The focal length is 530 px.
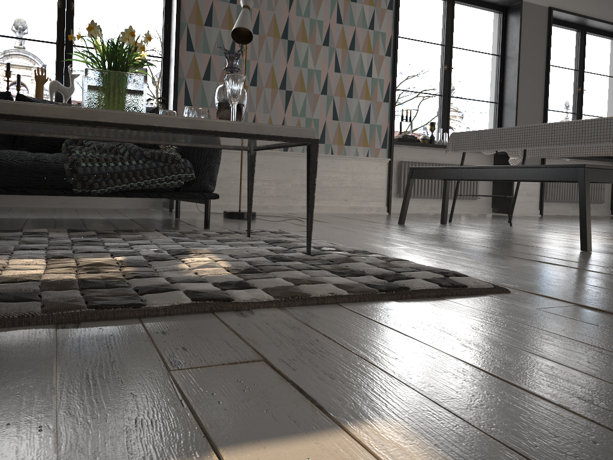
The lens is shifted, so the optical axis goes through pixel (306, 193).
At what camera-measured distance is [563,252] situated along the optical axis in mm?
2667

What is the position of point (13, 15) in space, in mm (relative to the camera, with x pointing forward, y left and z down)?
(31011, 17157, -10411)

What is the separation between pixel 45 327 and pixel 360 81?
483cm

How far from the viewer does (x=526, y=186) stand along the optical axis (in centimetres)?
658

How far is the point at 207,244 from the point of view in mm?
2304

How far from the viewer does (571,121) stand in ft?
11.6

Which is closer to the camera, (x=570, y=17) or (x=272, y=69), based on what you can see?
(x=272, y=69)

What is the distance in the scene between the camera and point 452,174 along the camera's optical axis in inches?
147

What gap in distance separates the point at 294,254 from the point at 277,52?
3476 mm

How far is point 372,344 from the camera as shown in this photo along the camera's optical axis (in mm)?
990

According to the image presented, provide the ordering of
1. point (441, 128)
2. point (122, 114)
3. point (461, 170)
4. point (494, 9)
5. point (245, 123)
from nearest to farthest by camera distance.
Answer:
point (122, 114) → point (245, 123) → point (461, 170) → point (441, 128) → point (494, 9)

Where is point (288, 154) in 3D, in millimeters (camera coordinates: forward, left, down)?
(5171, 172, -386)

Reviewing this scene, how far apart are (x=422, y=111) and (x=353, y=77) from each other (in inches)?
1571

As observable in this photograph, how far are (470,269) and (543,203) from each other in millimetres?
5748

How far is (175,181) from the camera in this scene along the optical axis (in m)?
2.99

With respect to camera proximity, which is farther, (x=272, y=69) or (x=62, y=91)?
(x=272, y=69)

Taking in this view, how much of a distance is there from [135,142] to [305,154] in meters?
2.93

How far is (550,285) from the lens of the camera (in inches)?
67.0

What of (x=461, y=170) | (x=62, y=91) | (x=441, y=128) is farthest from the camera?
(x=441, y=128)

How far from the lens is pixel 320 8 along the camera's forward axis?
5281mm

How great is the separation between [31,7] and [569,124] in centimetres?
3481

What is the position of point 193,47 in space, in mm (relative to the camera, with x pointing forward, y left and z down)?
(4754, 1013, -1311)
